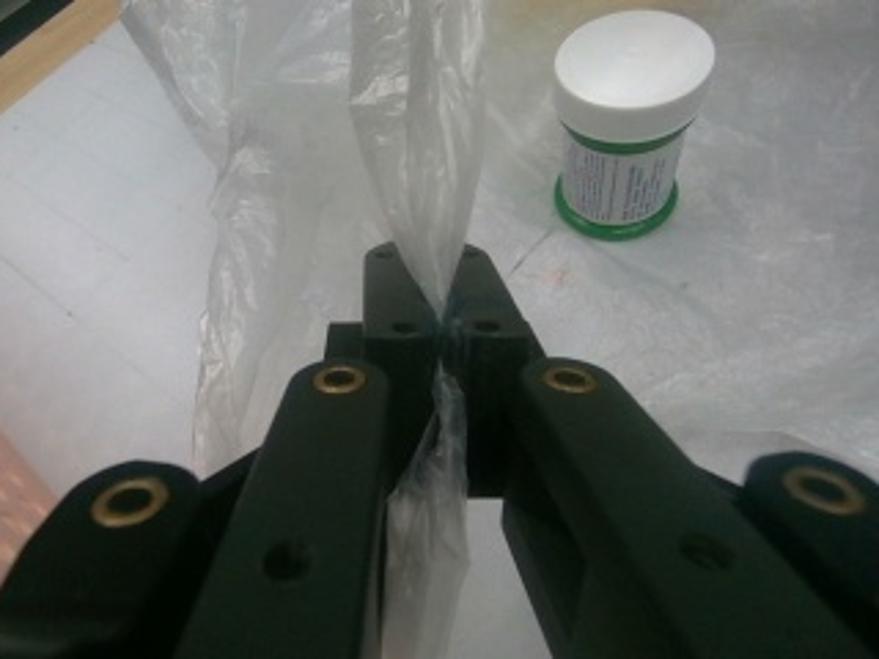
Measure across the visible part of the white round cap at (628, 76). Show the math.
True span: about 3.7 cm
Opposite edges: (556, 76), (707, 76)
Span in pixels = 707 - 556 = 151 px
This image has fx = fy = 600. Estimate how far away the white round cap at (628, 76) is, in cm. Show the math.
Distance from the camera = focal length * true span / span in pixels = 600 * 3.7 / 151 = 14.7 cm
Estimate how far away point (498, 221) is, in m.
0.21
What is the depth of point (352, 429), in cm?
6.9
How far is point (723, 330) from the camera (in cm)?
17.1
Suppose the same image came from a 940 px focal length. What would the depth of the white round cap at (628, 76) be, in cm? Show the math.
Distance from the camera = focal length * true span / span in pixels = 940 * 3.7 / 151 = 23.0 cm
